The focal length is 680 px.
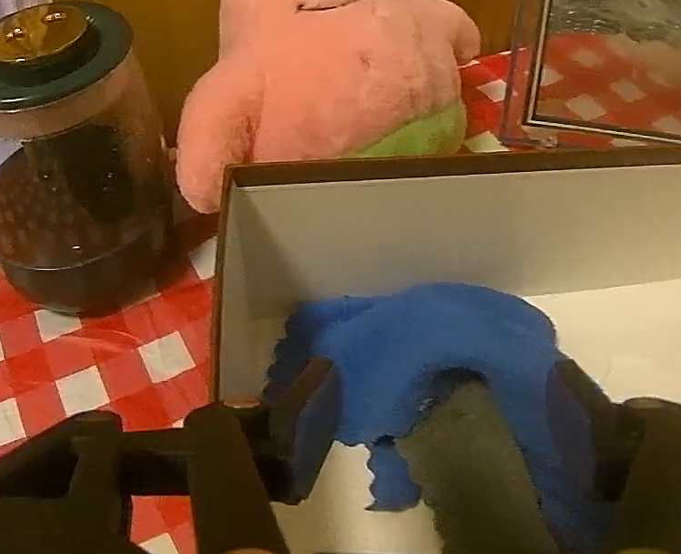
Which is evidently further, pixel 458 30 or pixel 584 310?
pixel 458 30

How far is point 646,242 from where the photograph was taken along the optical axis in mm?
373

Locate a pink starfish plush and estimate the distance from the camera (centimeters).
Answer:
[319,43], 35.6 centimeters

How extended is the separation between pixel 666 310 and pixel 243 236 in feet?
0.869

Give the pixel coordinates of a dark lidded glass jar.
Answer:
(59, 159)

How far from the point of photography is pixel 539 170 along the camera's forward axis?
324 millimetres

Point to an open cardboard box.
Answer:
(520, 169)

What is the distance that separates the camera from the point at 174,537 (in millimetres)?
317

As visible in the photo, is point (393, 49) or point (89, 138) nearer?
point (89, 138)

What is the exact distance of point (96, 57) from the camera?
0.316m

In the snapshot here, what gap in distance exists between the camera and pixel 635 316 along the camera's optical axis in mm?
394

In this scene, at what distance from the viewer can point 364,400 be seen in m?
0.328

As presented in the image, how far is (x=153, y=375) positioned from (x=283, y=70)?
18.6 cm

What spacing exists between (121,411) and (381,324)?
15.5 centimetres

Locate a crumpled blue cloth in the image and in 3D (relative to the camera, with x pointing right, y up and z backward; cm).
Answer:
[428,341], at (4.0, -3.0, -30.8)

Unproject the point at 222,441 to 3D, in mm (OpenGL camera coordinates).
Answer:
(-17, -24, -95)

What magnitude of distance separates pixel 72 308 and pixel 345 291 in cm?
16.7

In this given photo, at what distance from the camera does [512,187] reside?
33.0 centimetres

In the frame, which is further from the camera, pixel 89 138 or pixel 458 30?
pixel 458 30

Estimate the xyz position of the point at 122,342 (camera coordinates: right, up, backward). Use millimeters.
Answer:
(-131, -41, -391)

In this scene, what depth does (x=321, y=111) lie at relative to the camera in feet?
1.174
